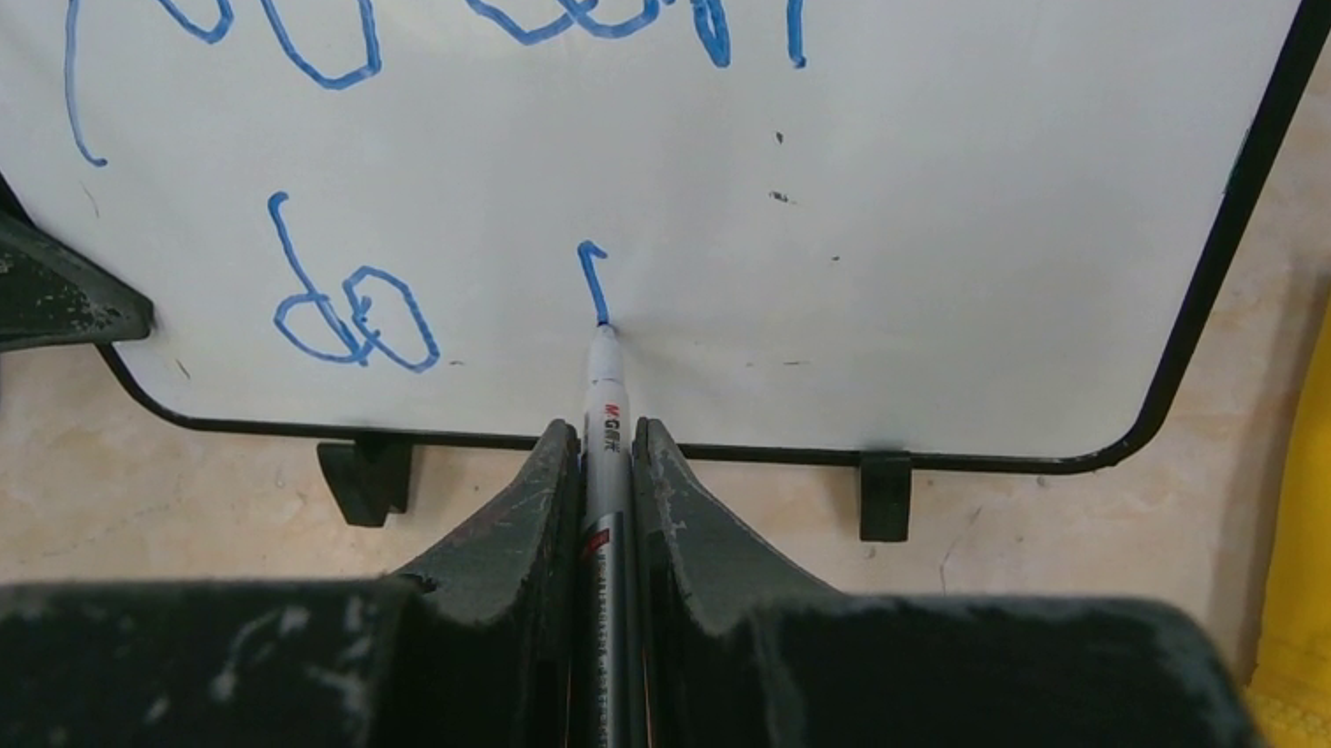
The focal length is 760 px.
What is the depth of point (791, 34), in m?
0.141
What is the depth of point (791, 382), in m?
0.192
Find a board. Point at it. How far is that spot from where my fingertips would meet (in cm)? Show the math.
Where the fingertips would meet: at (614, 436), depth ≈ 14.9 cm
Board: at (879, 118), depth ≈ 14.8 cm
Forward = object depth - fingertip depth = 14.8 - 14.9 = -0.1 cm
Right of the fingertips ≈ 5.2 cm
Down from the fingertips ≈ -6.2 cm
Total distance = sqrt(forward^2 + right^2 + down^2) = sqrt((-0.1)^2 + 5.2^2 + (-6.2)^2) = 8.1 cm
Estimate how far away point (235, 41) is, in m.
0.162
